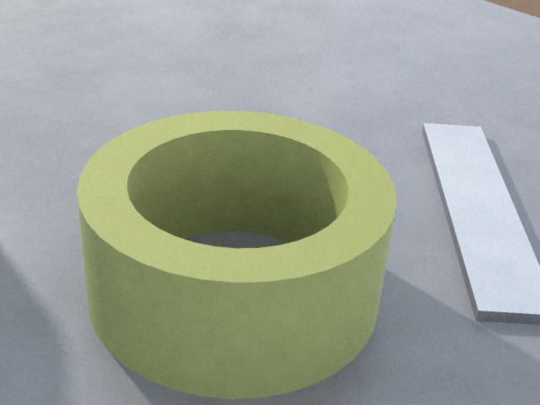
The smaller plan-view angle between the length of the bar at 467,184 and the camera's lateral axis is 88°.
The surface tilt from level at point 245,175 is 90°.
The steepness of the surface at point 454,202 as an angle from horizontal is 0°.
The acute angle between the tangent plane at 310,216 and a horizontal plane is 90°.
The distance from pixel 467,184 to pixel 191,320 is 18 cm.
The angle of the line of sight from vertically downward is 57°.
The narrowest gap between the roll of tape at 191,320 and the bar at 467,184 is 4 cm.
